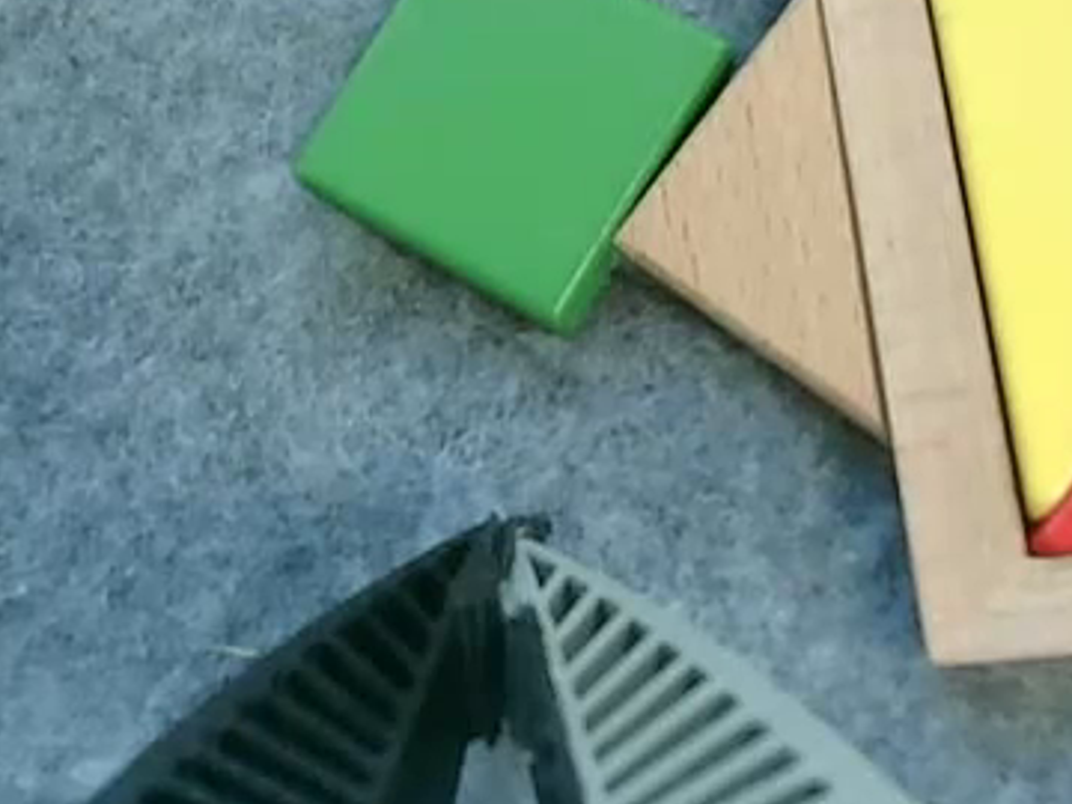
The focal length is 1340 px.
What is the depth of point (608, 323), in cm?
15.0
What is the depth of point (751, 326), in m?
0.14
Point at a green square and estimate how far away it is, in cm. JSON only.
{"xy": [510, 117], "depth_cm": 14.5}
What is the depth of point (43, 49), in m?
0.18
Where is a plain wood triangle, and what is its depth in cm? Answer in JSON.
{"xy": [763, 212], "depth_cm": 13.8}
